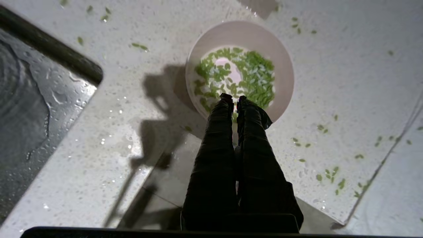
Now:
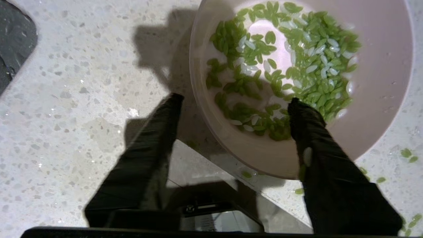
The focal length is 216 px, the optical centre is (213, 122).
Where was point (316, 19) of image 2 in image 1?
[251, 55]
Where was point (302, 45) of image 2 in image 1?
[245, 68]
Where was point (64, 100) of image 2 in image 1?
[117, 108]
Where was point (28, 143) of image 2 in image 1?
[97, 133]
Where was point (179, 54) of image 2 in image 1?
[178, 79]
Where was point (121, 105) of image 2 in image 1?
[148, 109]
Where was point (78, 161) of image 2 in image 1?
[125, 142]
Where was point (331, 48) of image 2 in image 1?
[261, 69]
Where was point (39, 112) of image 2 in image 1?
[103, 115]
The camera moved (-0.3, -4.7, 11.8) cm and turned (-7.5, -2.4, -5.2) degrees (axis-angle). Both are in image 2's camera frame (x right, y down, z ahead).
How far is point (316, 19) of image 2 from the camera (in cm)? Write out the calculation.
In image 1: (251, 55)
Lens distortion: small
Without the rotation = (251, 55) rotated by (7.5, 2.4, 5.2) degrees = (270, 26)
Parallax in x = 270 - 316 = -46 px
Pixels from centre = 270 - 213 = 57 px
Depth = (focal length * move right - pixels from centre * move ahead) / parallax = (216 * (-0.3) - 57 * 11.8) / (-46) = (-64.8 - 672.6) / (-46) = -737.4 / (-46) = 16.0 cm
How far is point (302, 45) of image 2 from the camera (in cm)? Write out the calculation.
In image 1: (245, 68)
Lens distortion: small
Without the rotation = (245, 68) rotated by (7.5, 2.4, 5.2) degrees = (262, 40)
Parallax in x = 262 - 302 = -40 px
Pixels from centre = 262 - 213 = 49 px
Depth = (focal length * move right - pixels from centre * move ahead) / parallax = (216 * (-0.3) - 49 * 11.8) / (-40) = (-64.8 - 578.2) / (-40) = -643 / (-40) = 16.1 cm
